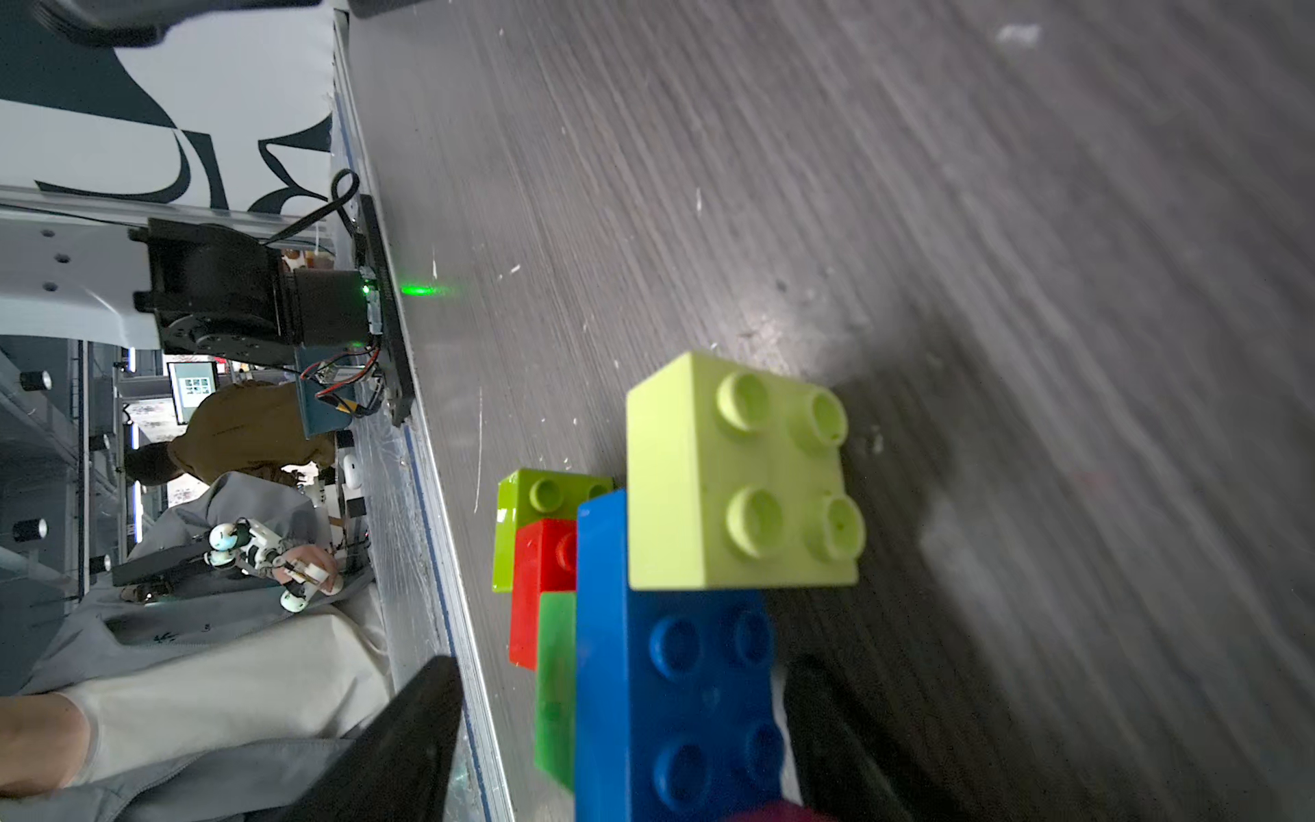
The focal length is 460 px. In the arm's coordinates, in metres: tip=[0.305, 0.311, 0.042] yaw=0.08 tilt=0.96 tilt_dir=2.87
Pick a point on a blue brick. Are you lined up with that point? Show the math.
Blue brick: at (678, 738)
Where the gripper would land if lowered vertically: (733, 624)
Offset right in the image ≈ 0.022 m (measured parallel to the ground, though from here the point appears left of the landing spot)
Offset up in the image ≈ 0.008 m (measured parallel to the ground, though from here the point appears below the landing spot)
Image right, in the arm's axes = (cos(yaw), sin(yaw)) = (cos(0.08), sin(0.08)) = (0.997, 0.080)
Image up, in the arm's axes = (-sin(yaw), cos(yaw)) = (-0.080, 0.997)
Move = offset right * image right + offset up * image up = 0.022 * (0.997, 0.080) + 0.008 * (-0.080, 0.997) = (0.021, 0.010) m
New position = tip + move = (0.305, 0.311) + (0.021, 0.010) = (0.326, 0.321) m
Length of the move = sqrt(0.021^2 + 0.010^2) = 0.023 m
Lined up (within 0.02 m)? 0.023 >= 0.02, so no
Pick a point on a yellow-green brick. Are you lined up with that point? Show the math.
Yellow-green brick: at (746, 515)
Where the gripper would land if lowered vertically: (733, 624)
Offset right in the image ≈ 0.030 m
Offset up in the image ≈ 0.043 m
Image right, in the arm's axes = (cos(yaw), sin(yaw)) = (cos(0.08), sin(0.08)) = (0.997, 0.080)
Image up, in the arm's axes = (-sin(yaw), cos(yaw)) = (-0.080, 0.997)
Move = offset right * image right + offset up * image up = 0.030 * (0.997, 0.080) + 0.043 * (-0.080, 0.997) = (0.026, 0.045) m
New position = tip + move = (0.305, 0.311) + (0.026, 0.045) = (0.331, 0.356) m
Length of the move = sqrt(0.026^2 + 0.045^2) = 0.052 m
Lined up (within 0.02 m)? 0.052 >= 0.02, so no
